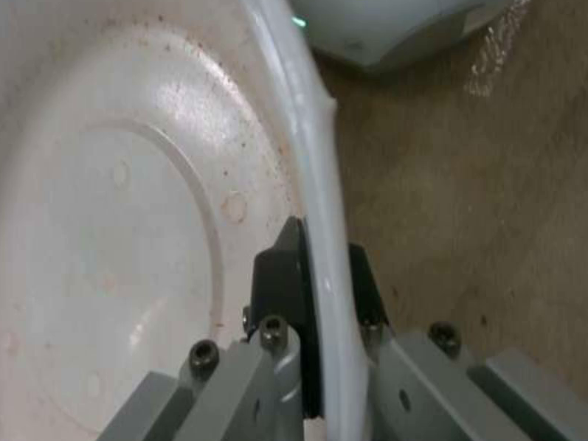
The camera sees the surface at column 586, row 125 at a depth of 61.2 centimeters.
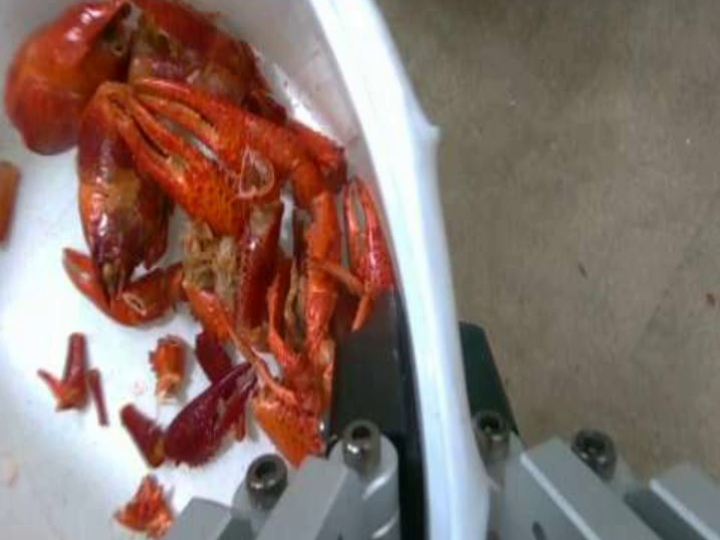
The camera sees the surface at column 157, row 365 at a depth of 18.4 centimeters.
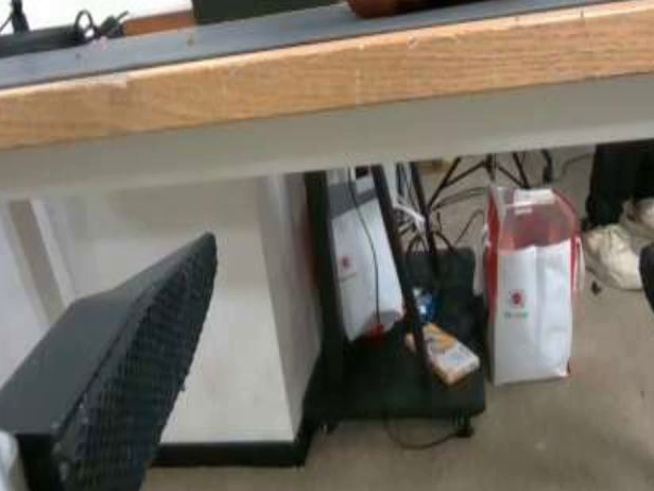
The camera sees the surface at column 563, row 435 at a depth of 110.3 centimeters.
